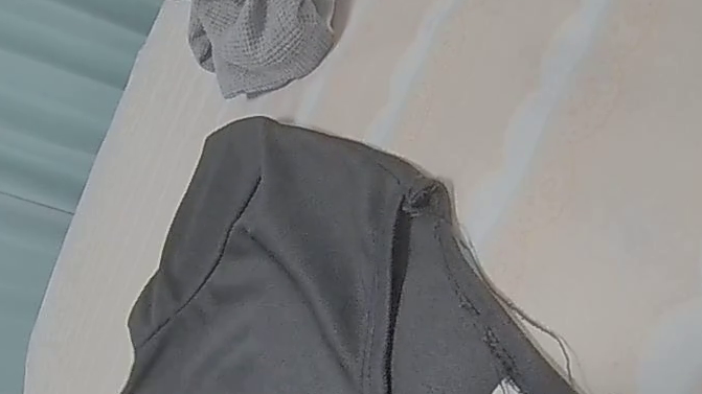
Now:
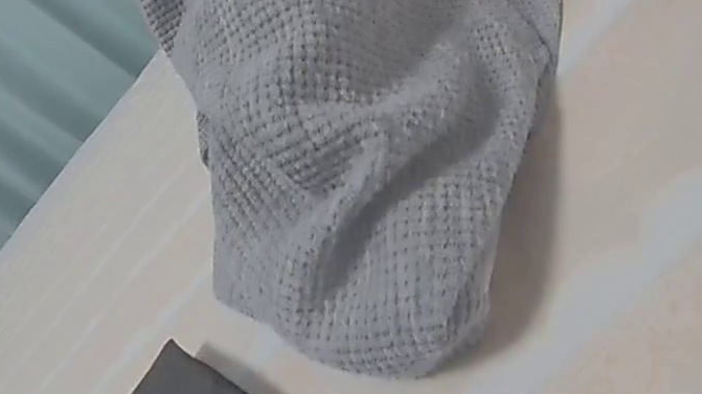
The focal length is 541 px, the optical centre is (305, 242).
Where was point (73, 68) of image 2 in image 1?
[65, 94]
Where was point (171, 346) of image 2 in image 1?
[209, 134]
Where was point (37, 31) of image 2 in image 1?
[25, 73]
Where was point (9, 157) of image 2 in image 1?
[33, 188]
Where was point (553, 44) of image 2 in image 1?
out of view
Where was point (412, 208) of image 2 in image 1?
out of view
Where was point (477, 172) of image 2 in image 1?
out of view
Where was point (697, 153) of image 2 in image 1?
out of view
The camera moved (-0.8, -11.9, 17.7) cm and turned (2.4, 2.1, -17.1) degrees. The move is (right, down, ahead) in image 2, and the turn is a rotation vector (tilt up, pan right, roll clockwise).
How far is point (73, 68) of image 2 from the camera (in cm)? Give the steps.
Same point in image 1: (65, 94)
Lens distortion: too large to triangulate
Estimated depth ≈ 128.0 cm
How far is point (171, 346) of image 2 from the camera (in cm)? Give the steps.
Same point in image 1: (209, 134)
Lens distortion: small
Corrected for the turn = (209, 134) rotated by (-2.4, -2.1, 17.1) degrees = (222, 130)
Parallax in y = 130 − 346 = -216 px
Pixels from centre = 130 − 242 = -112 px
Depth = (focal length × move down − pixels from centre × move ahead) ÷ parallax = (541 × (-11.9) − (-112) × 17.7) ÷ (-216) = (-6437.9 − (-1982.4)) ÷ (-216) = -4455.5 ÷ (-216) = 20.6 cm
